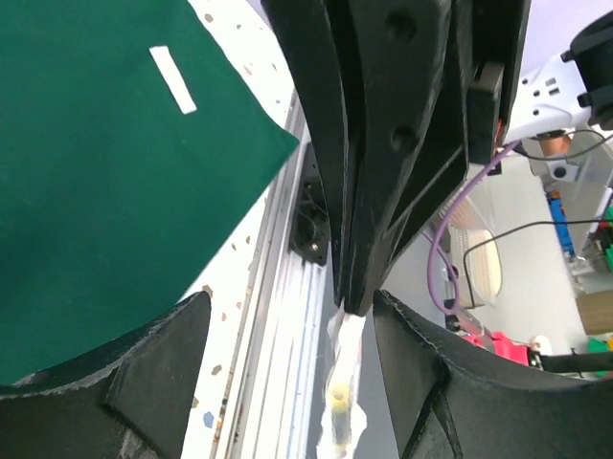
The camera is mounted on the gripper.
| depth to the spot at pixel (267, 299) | 17.1 inches |
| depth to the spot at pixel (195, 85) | 17.0 inches |
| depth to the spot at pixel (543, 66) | 14.2 inches |
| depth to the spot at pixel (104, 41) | 13.9 inches |
